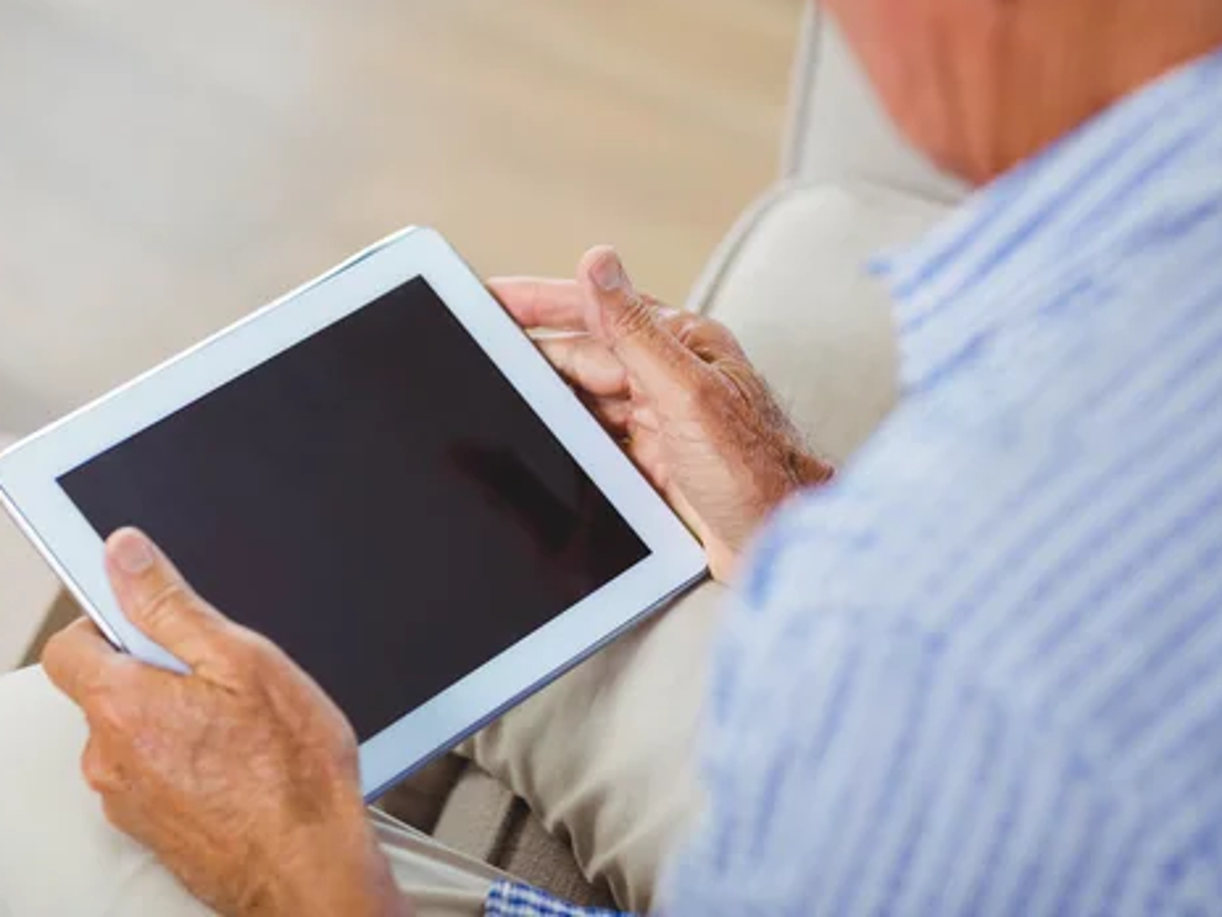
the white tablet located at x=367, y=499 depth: 112.5 centimetres
